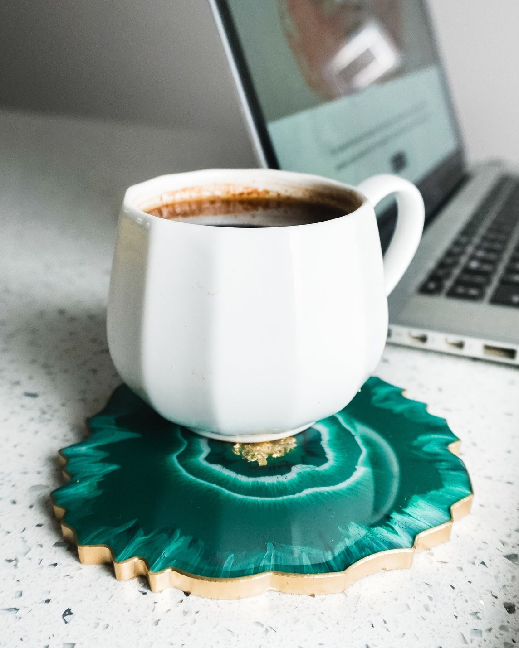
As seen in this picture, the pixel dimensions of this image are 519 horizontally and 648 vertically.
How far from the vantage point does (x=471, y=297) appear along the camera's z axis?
455 millimetres

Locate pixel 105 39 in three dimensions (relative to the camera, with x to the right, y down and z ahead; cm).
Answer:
(-22, -41, 96)

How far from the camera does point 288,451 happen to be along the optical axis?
0.31 meters

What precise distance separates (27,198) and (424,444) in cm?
56

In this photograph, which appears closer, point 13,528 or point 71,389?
point 13,528

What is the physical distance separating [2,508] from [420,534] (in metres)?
0.17

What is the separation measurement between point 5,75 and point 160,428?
93 cm

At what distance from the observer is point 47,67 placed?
3.41 ft

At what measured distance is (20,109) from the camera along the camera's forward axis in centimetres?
119

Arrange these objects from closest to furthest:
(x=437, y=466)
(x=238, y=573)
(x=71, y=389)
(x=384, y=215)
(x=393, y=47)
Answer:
(x=238, y=573), (x=437, y=466), (x=71, y=389), (x=384, y=215), (x=393, y=47)

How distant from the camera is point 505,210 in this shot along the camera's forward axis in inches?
27.8

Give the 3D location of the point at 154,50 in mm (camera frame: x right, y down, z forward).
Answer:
(-162, -425, 1034)

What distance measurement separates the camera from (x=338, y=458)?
0.30 meters

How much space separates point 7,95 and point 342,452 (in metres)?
1.08

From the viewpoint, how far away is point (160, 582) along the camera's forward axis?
24 centimetres

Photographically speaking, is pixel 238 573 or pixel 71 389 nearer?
pixel 238 573

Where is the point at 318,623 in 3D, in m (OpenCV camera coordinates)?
(0.02, 0.11, 0.24)

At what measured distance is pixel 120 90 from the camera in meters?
1.14

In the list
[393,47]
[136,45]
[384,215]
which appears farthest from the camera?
[136,45]

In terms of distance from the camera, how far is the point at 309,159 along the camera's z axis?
19.3 inches

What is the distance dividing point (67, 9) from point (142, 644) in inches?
33.0

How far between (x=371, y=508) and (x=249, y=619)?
0.22 feet

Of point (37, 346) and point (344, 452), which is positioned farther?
point (37, 346)
